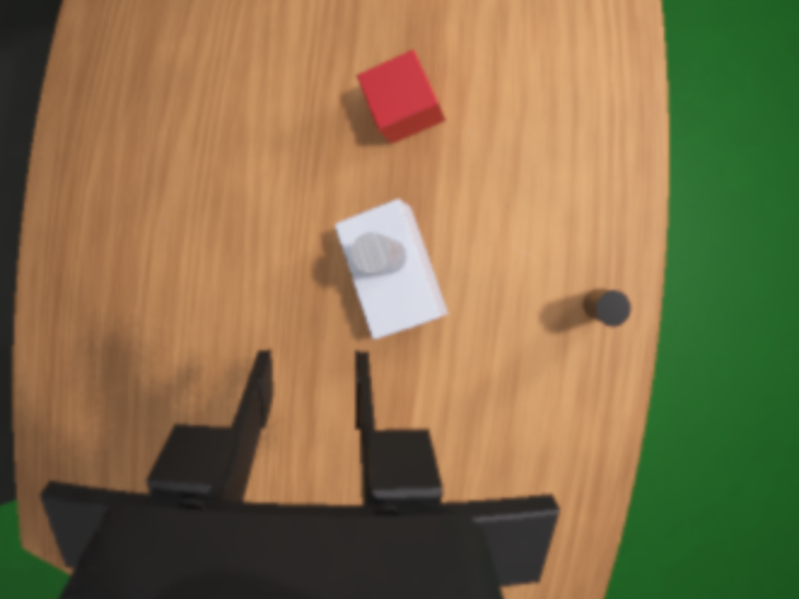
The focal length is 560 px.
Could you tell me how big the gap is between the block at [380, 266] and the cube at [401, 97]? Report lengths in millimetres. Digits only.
48

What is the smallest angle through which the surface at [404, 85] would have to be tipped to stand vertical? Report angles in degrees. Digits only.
90

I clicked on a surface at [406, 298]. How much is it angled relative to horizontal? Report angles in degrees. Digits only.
0

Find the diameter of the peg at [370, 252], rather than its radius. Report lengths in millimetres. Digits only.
22

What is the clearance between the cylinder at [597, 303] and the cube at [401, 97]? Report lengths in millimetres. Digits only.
154

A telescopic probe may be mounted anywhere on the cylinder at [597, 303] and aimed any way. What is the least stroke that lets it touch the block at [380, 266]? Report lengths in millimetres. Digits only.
93

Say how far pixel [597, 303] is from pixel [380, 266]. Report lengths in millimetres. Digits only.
124

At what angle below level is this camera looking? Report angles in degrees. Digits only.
78

